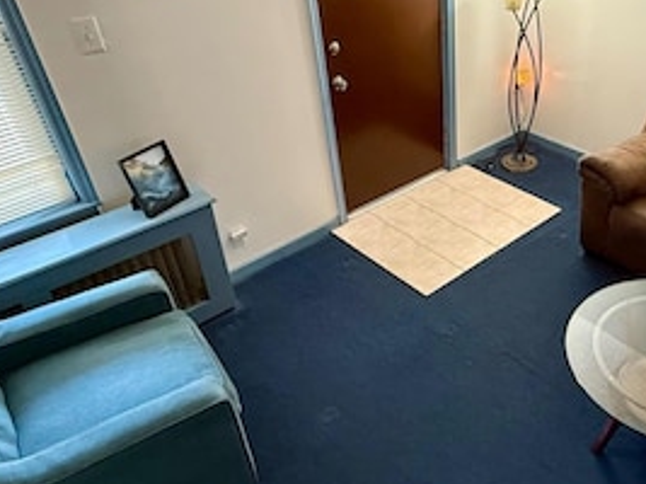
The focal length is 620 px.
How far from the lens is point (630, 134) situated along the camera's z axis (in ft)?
11.7

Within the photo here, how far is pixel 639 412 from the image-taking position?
1.87 meters

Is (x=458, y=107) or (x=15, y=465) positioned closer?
(x=15, y=465)

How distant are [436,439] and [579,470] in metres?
0.55

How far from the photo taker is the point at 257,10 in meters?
2.95

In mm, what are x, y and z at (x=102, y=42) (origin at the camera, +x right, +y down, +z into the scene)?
(-796, -771, 2692)

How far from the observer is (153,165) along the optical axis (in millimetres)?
2884

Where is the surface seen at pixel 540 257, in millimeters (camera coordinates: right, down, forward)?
(1182, 84, 3162)

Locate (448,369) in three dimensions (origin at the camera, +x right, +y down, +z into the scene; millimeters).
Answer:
(565, 554, 2647)

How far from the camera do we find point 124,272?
2.97m

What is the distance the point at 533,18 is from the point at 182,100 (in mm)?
2327

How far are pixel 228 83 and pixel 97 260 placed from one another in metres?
0.95

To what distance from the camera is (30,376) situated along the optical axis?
2436 mm

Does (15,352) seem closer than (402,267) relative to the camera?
Yes

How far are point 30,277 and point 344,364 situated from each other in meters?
1.23

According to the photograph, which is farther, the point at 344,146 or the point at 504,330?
the point at 344,146

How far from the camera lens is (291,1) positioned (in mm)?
3017

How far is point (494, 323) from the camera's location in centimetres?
282

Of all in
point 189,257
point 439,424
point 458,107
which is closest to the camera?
point 439,424

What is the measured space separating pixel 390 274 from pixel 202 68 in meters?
1.31

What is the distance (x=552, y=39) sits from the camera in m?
3.84

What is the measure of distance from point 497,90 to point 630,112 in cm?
92

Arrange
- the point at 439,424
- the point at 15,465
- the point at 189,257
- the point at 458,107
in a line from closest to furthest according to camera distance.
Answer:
1. the point at 15,465
2. the point at 439,424
3. the point at 189,257
4. the point at 458,107
